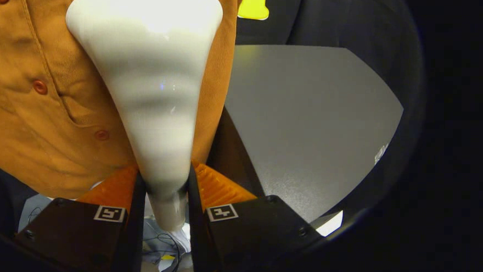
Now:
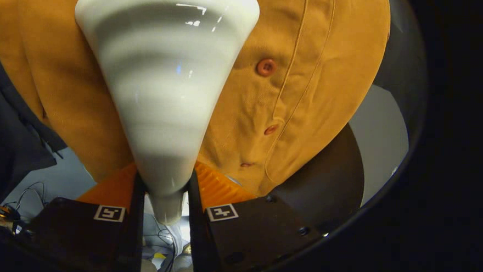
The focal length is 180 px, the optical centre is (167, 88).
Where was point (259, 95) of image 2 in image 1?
[48, 106]
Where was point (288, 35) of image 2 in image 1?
[27, 51]
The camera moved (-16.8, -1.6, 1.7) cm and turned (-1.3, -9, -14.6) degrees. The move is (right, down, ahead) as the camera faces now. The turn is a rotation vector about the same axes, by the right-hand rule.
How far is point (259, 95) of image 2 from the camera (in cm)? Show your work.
In image 1: (48, 106)
Lens distortion: too large to triangulate
Depth by eye ≈ 14.0 cm
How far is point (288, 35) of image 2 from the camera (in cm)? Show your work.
In image 1: (27, 51)
Lens distortion: too large to triangulate
Depth by eye ≈ 10.4 cm
